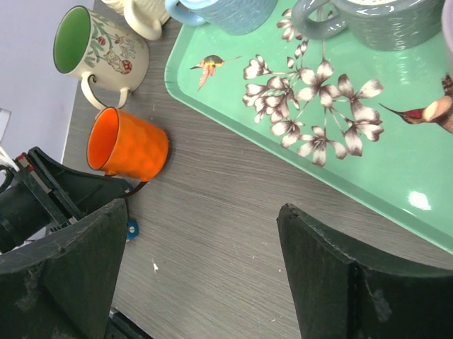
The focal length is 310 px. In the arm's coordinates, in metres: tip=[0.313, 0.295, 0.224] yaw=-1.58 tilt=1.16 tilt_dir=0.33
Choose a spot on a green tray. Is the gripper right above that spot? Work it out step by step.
Green tray: at (427, 176)
Going straight down, the gripper lands at: (326, 218)
Offset right in the picture ≈ 0.089 m
Offset up in the picture ≈ 0.035 m
Picture right, in the arm's axes = (cos(yaw), sin(yaw)) = (cos(-1.58), sin(-1.58)) = (-0.009, -1.000)
Picture up, in the arm's axes = (-sin(yaw), cos(yaw)) = (1.000, -0.009)
Move = offset right × picture right + offset up × picture up = 0.089 × (-0.009, -1.000) + 0.035 × (1.000, -0.009) = (0.034, -0.089) m
Target = tip + move = (0.313, 0.295) + (0.034, -0.089) = (0.347, 0.206) m
Distance to move = √(0.034² + (-0.089)²) = 0.095 m
Lined up (within 0.02 m)? 0.095 ≥ 0.02, so no
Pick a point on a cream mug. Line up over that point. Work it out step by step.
Cream mug: at (146, 14)
Going straight down, the gripper lands at: (326, 218)
Offset right in the picture ≈ -0.223 m
Offset up in the picture ≈ 0.301 m
Picture right, in the arm's axes = (cos(yaw), sin(yaw)) = (cos(-1.58), sin(-1.58)) = (-0.009, -1.000)
Picture up, in the arm's axes = (-sin(yaw), cos(yaw)) = (1.000, -0.009)
Move = offset right × picture right + offset up × picture up = -0.223 × (-0.009, -1.000) + 0.301 × (1.000, -0.009) = (0.303, 0.220) m
Target = tip + move = (0.313, 0.295) + (0.303, 0.220) = (0.616, 0.515) m
Distance to move = √(0.303² + 0.220²) = 0.374 m
Lined up before the move (within 0.02 m)? 0.374 ≥ 0.02, so no
